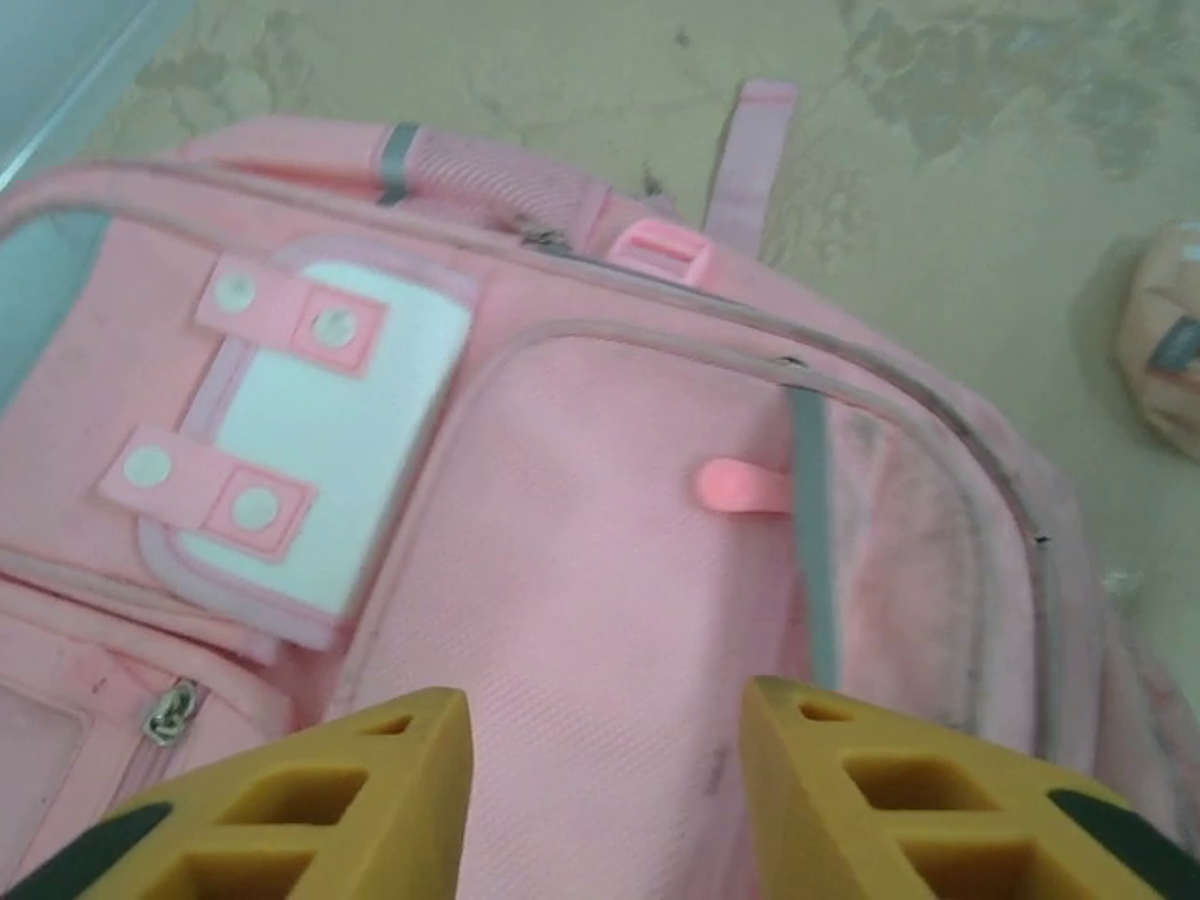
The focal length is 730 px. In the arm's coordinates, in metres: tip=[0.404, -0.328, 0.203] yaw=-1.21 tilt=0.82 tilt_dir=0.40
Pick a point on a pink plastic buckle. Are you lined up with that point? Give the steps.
Pink plastic buckle: pixel (668, 252)
Going straight down, the gripper lands at: (613, 719)
Error right in the image ≈ 0.019 m
Error up in the image ≈ 0.155 m
Image right, in the arm's axes = (cos(yaw), sin(yaw)) = (cos(-1.21), sin(-1.21)) = (0.353, -0.936)
Image up, in the arm's axes = (-sin(yaw), cos(yaw)) = (0.936, 0.353)
Move = error right × image right + error up × image up = 0.019 × (0.353, -0.936) + 0.155 × (0.936, 0.353) = (0.152, 0.037) m
Goal = tip + move = (0.404, -0.328) + (0.152, 0.037) = (0.556, -0.291) m
Distance to move = √(0.152² + 0.037²) = 0.156 m
Lined up (within 0.02 m)? 0.156 ≥ 0.02, so no
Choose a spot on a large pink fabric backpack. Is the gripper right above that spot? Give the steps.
Large pink fabric backpack: pixel (381, 413)
Going straight down, the gripper lands at: (613, 719)
Error right in the image ≈ -0.069 m
Error up in the image ≈ 0.085 m
Image right, in the arm's axes = (cos(yaw), sin(yaw)) = (cos(-1.21), sin(-1.21)) = (0.353, -0.936)
Image up, in the arm's axes = (-sin(yaw), cos(yaw)) = (0.936, 0.353)
Move = error right × image right + error up × image up = -0.069 × (0.353, -0.936) + 0.085 × (0.936, 0.353) = (0.055, 0.095) m
Goal = tip + move = (0.404, -0.328) + (0.055, 0.095) = (0.459, -0.233) m
Distance to move = √(0.055² + 0.095²) = 0.110 m
Lined up (within 0.02 m)? 0.110 ≥ 0.02, so no
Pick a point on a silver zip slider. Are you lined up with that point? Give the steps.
Silver zip slider: pixel (173, 713)
Going straight down, the gripper lands at: (613, 719)
Error right in the image ≈ -0.121 m
Error up in the image ≈ 0.001 m
Image right, in the arm's axes = (cos(yaw), sin(yaw)) = (cos(-1.21), sin(-1.21)) = (0.353, -0.936)
Image up, in the arm's axes = (-sin(yaw), cos(yaw)) = (0.936, 0.353)
Move = error right × image right + error up × image up = -0.121 × (0.353, -0.936) + 0.001 × (0.936, 0.353) = (-0.042, 0.114) m
Goal = tip + move = (0.404, -0.328) + (-0.042, 0.114) = (0.362, -0.214) m
Distance to move = √((-0.042)² + 0.114²) = 0.121 m
Lined up (within 0.02 m)? 0.121 ≥ 0.02, so no
